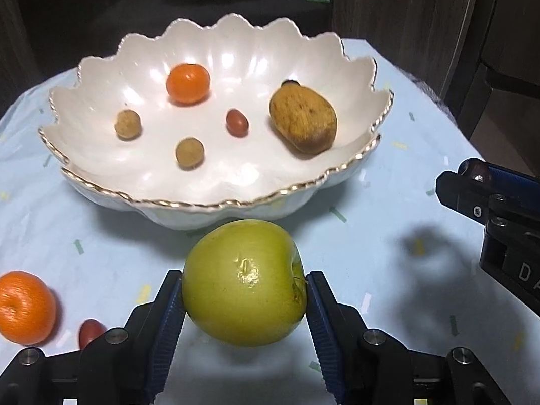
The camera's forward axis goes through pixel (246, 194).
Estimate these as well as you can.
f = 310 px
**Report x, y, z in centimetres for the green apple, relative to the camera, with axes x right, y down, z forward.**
(0.0, 2.5, 9.0)

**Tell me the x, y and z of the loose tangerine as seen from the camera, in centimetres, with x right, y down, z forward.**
(-12.8, 6.6, 13.6)

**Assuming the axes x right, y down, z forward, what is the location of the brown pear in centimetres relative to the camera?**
(4.5, -6.4, 23.3)

